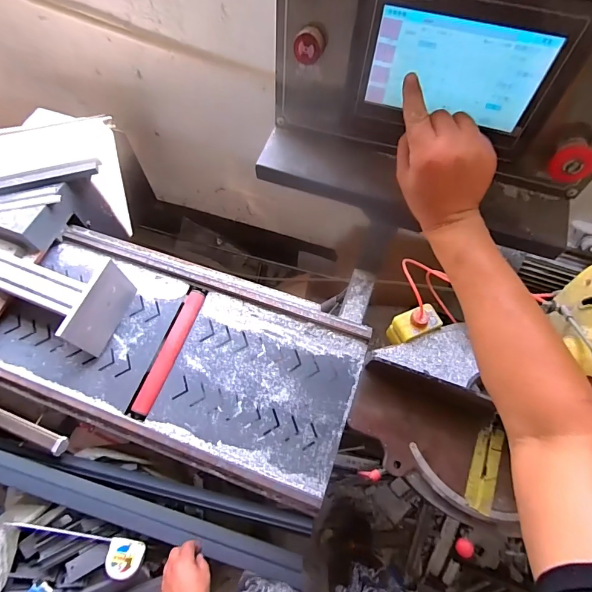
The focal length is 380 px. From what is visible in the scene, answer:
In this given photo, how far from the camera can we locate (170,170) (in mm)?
1388

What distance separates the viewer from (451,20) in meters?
0.339

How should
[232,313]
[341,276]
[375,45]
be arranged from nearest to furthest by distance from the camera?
[375,45] < [232,313] < [341,276]

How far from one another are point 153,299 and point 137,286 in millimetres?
51

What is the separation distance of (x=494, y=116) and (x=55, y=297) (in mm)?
920

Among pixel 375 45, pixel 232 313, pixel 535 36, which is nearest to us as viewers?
pixel 535 36

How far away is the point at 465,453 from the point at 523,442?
0.470 m

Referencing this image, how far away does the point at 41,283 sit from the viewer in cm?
87.6

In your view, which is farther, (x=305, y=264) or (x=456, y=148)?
(x=305, y=264)

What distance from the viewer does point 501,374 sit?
0.347m

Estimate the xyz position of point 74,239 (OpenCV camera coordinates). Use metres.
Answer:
(-0.588, -0.147, 0.997)

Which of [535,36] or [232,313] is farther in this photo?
[232,313]

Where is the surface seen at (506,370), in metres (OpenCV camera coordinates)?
(0.189, 0.068, 0.343)

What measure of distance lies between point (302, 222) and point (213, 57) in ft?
2.055

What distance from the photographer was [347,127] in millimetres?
454

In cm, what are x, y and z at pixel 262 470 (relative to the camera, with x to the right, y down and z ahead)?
(-6.7, 35.4, 75.6)

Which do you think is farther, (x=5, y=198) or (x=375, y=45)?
(x=5, y=198)

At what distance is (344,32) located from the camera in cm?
37.8

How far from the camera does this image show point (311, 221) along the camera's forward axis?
1.437 metres

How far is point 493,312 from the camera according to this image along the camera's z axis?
0.355m

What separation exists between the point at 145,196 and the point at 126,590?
107.9 centimetres

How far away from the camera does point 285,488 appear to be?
2.417 feet

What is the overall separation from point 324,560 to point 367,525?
183 mm
